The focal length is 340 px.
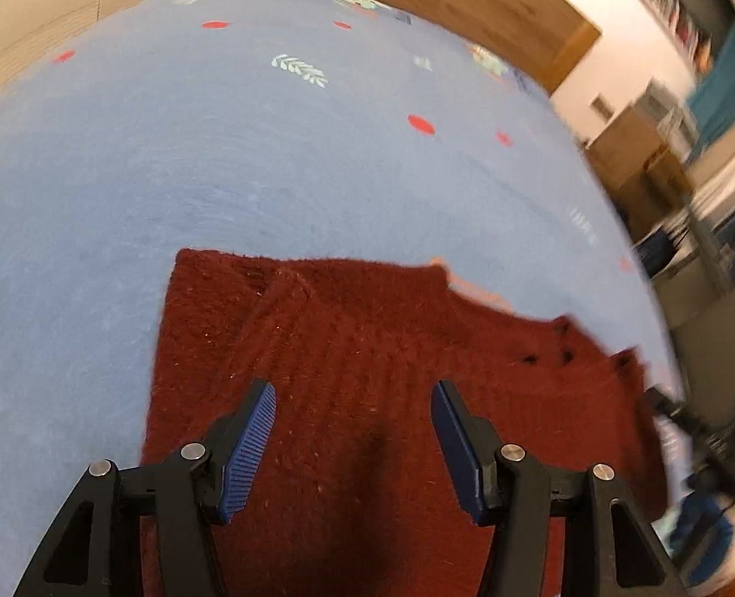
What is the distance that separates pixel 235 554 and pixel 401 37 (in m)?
1.071

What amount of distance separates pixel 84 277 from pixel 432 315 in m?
0.264

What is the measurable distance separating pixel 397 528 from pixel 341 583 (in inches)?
1.64

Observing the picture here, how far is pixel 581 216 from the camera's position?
0.604m

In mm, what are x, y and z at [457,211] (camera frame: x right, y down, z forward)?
(107, -104, 379)

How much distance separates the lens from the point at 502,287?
34.8 centimetres

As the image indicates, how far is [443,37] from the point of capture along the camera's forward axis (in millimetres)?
960

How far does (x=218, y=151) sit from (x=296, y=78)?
214mm

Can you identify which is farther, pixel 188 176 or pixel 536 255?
pixel 536 255

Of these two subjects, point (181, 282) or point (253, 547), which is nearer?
point (253, 547)

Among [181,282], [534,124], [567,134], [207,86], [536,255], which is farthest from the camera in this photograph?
[567,134]

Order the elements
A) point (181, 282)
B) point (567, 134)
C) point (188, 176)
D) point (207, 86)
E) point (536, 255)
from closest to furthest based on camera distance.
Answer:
point (181, 282) → point (188, 176) → point (207, 86) → point (536, 255) → point (567, 134)

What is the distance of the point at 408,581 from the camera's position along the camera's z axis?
12.7 cm

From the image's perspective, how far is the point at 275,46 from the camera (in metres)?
0.430

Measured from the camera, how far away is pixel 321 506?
0.446ft

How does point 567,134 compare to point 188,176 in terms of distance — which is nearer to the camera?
point 188,176

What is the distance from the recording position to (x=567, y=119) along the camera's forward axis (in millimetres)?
1416

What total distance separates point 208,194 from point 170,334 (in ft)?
0.491

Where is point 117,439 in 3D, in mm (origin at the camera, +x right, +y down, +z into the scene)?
(-149, 86, 146)

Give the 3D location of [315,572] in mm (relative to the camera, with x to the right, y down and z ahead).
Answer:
(-22, 129, 117)

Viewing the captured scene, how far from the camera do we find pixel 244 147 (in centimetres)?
29.2

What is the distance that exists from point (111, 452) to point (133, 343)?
74mm

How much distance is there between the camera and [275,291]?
0.181 m
